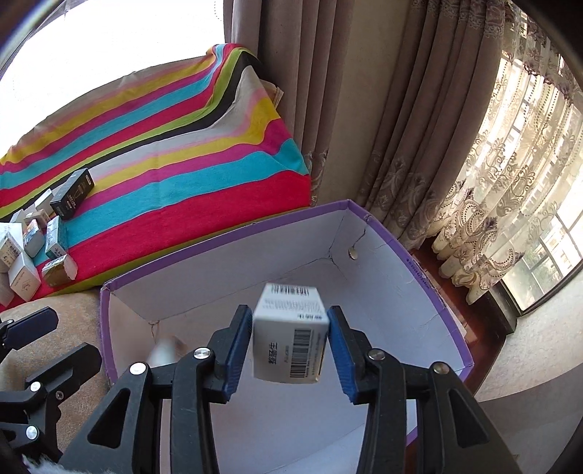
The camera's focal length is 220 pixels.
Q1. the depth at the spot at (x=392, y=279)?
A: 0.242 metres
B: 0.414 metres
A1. A: 0.242 metres

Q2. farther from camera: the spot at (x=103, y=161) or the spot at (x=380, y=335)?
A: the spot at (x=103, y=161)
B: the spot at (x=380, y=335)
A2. A: the spot at (x=103, y=161)

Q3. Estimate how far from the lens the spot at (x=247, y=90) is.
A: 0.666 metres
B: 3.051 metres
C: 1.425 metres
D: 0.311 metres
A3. D: 0.311 metres

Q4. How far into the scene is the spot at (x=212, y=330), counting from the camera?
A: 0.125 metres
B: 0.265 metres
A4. B: 0.265 metres

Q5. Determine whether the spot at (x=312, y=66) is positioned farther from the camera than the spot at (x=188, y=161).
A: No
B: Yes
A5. B: Yes

